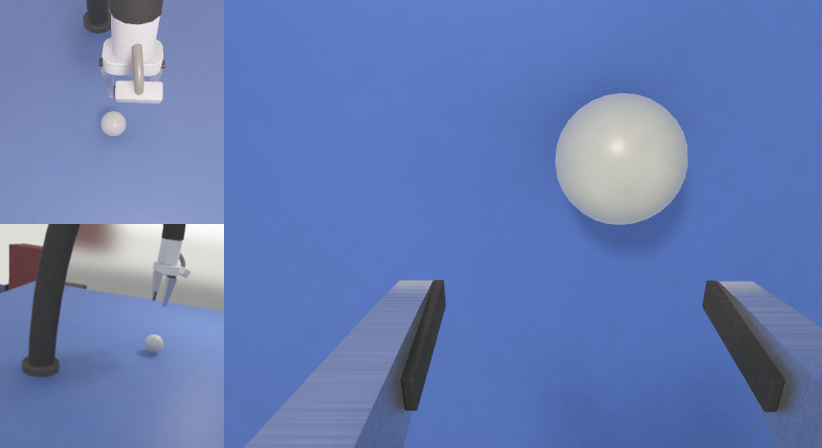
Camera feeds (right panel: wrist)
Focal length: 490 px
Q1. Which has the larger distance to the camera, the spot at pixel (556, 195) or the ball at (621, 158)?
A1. spot at pixel (556, 195)

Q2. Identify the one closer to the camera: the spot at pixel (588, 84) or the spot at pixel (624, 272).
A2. spot at pixel (588, 84)

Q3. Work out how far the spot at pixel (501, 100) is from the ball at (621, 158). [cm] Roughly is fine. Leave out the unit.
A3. 8

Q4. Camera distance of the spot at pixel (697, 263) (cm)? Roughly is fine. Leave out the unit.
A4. 27

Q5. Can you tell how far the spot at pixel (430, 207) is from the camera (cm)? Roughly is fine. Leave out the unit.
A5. 26

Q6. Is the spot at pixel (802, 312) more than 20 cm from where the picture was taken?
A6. Yes.

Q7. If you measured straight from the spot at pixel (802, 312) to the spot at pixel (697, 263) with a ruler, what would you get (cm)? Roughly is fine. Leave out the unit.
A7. 7

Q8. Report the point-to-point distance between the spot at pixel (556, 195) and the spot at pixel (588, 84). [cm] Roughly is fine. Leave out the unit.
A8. 6

